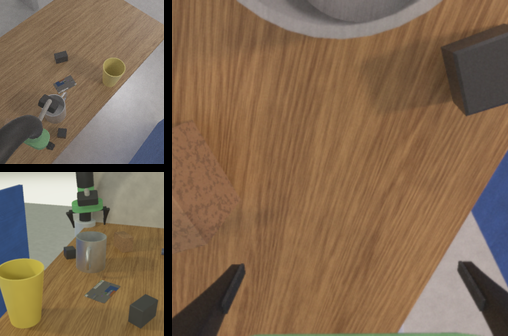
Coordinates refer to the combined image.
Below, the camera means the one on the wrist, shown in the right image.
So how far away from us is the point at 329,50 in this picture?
approximately 16.5cm
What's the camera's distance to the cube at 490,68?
approximately 13.3cm
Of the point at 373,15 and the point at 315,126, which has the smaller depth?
the point at 373,15
